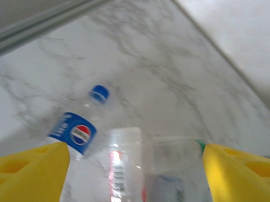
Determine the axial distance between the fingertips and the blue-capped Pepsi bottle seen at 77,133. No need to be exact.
About 10 cm.
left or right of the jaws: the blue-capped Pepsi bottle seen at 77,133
Left.
